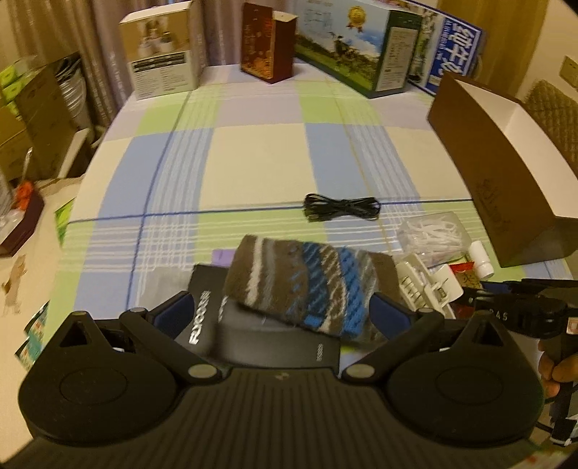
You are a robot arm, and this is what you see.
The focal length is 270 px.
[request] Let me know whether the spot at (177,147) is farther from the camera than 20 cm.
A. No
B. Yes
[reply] B.
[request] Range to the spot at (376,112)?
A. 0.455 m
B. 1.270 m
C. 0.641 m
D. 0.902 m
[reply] A.
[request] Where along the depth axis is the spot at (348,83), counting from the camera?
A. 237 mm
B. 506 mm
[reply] B.
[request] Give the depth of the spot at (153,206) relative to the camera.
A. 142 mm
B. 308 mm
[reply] B.
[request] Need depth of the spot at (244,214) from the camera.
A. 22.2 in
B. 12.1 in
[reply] B.
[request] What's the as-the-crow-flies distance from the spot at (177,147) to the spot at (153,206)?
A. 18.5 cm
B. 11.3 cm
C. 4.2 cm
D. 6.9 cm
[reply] B.
